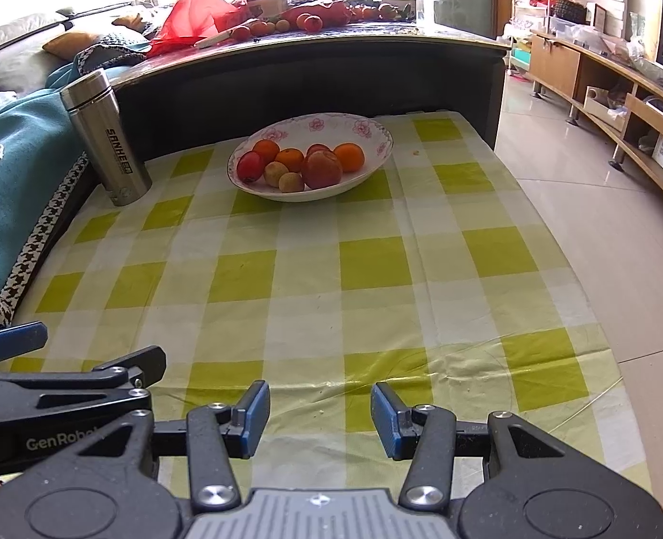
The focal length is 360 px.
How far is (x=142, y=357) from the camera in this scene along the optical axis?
0.15 meters

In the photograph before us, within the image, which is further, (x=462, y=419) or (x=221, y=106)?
(x=221, y=106)

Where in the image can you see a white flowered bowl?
[379, 135]

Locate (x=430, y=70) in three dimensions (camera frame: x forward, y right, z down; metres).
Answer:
(0.422, 0.136, -0.276)

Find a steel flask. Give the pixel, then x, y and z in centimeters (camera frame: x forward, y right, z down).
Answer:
[106, 138], at (34.8, -26.8, -16.7)

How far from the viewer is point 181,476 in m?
0.18

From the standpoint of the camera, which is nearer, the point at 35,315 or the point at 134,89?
the point at 35,315

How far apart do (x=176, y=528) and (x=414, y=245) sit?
28.2 cm

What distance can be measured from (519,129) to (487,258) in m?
1.28

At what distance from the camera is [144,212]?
39.4 centimetres

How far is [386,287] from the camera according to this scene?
0.27 metres

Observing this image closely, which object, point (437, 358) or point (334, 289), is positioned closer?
point (437, 358)

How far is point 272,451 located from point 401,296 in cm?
14.5

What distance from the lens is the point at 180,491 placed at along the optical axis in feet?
0.57

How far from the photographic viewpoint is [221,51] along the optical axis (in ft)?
1.29

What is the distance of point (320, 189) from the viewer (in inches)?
12.35

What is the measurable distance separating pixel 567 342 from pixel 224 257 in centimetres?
29.5

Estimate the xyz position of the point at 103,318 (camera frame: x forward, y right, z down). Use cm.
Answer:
(27.8, -21.0, 4.1)

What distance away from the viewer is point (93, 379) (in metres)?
0.11
